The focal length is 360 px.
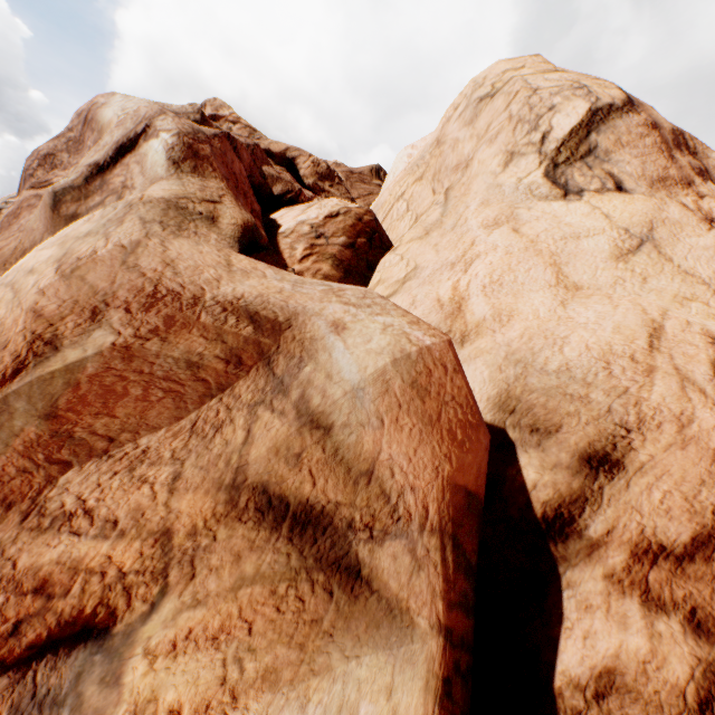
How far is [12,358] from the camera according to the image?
3852 mm

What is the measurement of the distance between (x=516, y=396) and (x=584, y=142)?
6793 mm

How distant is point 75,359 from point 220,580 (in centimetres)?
276

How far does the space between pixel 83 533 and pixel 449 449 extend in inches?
141

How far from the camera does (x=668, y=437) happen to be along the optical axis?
392 cm

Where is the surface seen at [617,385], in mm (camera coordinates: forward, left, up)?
(4320, -3139, -344)

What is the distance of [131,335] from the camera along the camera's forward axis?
4.06 metres

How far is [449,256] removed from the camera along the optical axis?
6754 millimetres

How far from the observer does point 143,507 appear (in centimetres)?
353

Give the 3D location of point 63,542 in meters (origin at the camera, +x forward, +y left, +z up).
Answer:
(3.36, 2.77, -1.74)

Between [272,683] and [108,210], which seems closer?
[272,683]

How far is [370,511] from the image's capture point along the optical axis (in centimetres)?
337

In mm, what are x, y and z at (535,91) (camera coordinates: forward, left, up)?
(8789, -4381, 6551)

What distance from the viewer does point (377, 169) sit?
3875cm

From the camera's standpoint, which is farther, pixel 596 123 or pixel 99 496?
pixel 596 123

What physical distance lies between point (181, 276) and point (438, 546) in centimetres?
411

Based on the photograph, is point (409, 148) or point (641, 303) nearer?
point (641, 303)

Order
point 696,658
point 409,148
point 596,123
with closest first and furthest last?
point 696,658
point 596,123
point 409,148

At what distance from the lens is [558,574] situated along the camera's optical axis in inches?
148

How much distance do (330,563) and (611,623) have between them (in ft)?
8.97

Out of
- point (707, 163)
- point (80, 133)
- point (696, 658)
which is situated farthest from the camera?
point (80, 133)

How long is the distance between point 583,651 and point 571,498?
54.4 inches

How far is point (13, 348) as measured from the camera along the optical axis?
3.91 metres
